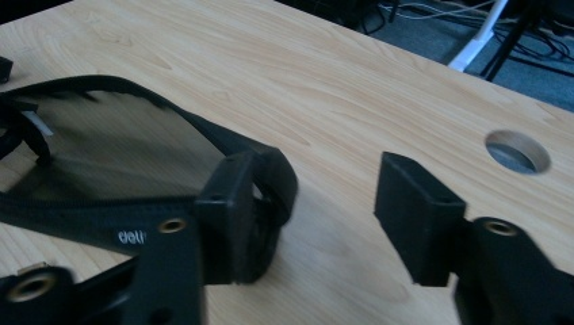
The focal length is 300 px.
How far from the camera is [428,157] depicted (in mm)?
239

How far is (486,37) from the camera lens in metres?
1.466

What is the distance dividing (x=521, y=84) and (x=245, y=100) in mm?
1491

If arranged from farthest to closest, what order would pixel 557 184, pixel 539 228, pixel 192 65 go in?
pixel 192 65 → pixel 557 184 → pixel 539 228

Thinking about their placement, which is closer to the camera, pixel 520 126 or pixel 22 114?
pixel 22 114

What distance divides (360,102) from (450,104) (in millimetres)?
86

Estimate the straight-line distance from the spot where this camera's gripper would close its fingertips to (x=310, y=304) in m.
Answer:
0.095

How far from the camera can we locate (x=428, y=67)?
319 mm

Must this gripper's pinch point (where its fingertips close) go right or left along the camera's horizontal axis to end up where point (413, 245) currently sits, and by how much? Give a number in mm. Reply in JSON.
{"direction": "right", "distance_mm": 25}

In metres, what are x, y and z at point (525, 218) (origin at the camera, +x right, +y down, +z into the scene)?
(0.169, 0.040, 0.206)

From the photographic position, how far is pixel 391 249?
0.190 metres

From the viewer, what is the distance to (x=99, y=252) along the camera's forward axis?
185 mm

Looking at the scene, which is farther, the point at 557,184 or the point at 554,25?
the point at 554,25

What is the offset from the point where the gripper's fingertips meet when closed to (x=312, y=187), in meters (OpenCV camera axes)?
(0.010, 0.012, 0.107)

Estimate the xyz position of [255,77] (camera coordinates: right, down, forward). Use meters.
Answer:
(-0.032, -0.086, 0.302)

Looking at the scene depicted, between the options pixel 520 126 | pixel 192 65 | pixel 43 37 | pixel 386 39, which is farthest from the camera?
pixel 386 39

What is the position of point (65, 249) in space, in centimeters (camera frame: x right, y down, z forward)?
(-14.1, 5.6, 18.6)

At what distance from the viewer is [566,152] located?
0.805ft

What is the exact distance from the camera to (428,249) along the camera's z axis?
0.073 meters

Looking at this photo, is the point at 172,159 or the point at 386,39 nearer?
the point at 172,159

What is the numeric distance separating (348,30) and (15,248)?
37.7cm

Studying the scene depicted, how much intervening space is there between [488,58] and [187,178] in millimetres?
1649

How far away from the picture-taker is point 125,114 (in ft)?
0.871

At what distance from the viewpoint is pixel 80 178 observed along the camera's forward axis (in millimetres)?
221

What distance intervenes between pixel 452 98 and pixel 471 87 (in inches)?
1.26

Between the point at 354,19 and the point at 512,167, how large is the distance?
148.0cm

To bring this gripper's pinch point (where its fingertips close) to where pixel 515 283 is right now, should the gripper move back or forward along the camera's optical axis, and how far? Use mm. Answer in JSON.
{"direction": "back", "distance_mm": 60}
